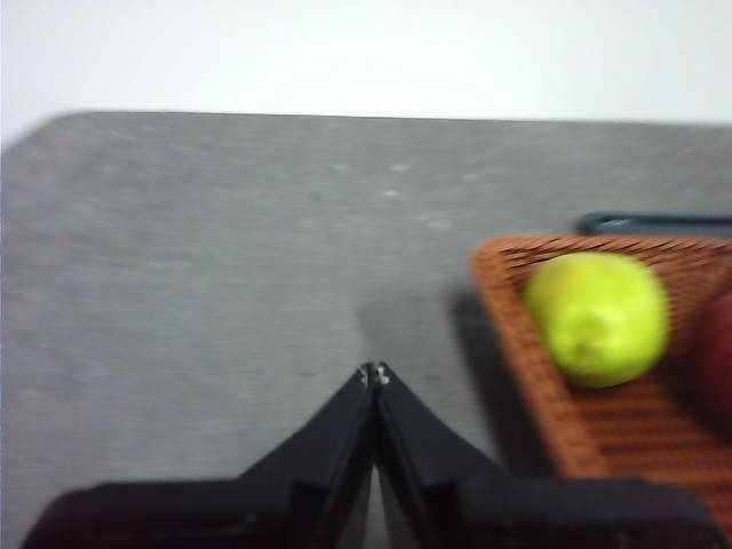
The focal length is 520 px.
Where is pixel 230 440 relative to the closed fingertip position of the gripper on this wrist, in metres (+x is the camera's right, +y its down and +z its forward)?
(-0.072, 0.056, 0.127)

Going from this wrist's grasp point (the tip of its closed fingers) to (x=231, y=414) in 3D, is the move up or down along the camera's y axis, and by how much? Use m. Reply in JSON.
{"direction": "down", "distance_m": 0.046}

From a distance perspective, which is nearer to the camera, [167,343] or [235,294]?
[167,343]

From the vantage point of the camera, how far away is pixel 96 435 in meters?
0.258

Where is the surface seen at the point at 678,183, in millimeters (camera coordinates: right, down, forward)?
(346, -105, 595)

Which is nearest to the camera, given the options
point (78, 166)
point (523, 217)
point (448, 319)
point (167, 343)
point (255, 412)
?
point (255, 412)

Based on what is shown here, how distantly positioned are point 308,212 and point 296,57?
12.51 inches

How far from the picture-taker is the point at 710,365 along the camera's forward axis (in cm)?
25.5

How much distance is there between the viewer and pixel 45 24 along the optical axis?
0.635 m

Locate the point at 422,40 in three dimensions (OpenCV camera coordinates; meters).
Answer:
(0.064, -0.315, 0.700)

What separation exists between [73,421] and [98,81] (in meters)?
0.566

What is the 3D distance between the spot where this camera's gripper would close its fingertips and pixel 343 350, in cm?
19.1

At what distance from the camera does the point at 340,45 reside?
69.0 cm

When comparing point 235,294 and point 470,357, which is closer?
point 470,357

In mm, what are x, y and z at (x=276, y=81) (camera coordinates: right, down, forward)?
(-133, -262, 705)

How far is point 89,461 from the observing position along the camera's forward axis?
0.805ft

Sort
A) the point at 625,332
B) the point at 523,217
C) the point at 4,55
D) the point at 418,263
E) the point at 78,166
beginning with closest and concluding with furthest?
the point at 625,332 < the point at 418,263 < the point at 523,217 < the point at 78,166 < the point at 4,55

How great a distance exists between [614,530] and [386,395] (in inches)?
2.44

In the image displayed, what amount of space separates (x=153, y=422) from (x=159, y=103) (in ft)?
1.843

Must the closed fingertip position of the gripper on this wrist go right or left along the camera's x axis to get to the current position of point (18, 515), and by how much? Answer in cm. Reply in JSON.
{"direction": "left", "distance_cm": 15.2}

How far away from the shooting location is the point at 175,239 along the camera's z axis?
0.421m

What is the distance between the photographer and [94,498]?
0.055m

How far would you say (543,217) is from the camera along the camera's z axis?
0.501 meters

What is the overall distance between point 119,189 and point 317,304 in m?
0.263

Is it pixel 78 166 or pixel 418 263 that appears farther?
pixel 78 166

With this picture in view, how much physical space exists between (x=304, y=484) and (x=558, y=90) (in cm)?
80.9

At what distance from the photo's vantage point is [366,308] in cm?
36.0
